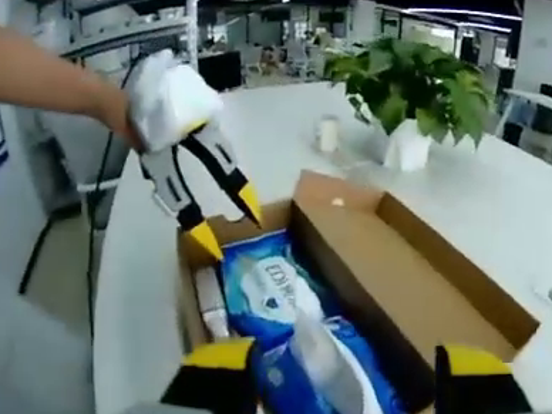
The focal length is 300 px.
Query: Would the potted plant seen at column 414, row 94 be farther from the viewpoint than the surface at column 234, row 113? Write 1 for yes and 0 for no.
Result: 0
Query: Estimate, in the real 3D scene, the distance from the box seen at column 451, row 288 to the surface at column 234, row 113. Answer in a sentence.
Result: The distance of the box seen at column 451, row 288 from the surface at column 234, row 113 is about 1.032 metres.
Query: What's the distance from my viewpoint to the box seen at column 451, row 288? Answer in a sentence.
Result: The scene depth at the box seen at column 451, row 288 is 0.301 metres.
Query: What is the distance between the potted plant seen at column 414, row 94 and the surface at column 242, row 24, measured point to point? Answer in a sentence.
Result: The Euclidean distance from the potted plant seen at column 414, row 94 to the surface at column 242, row 24 measures 6.514 metres.
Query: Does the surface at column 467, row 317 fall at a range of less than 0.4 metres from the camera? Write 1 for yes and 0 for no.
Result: 1
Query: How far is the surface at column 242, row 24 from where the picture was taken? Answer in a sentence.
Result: In camera coordinates, the surface at column 242, row 24 has a depth of 5.713 metres.
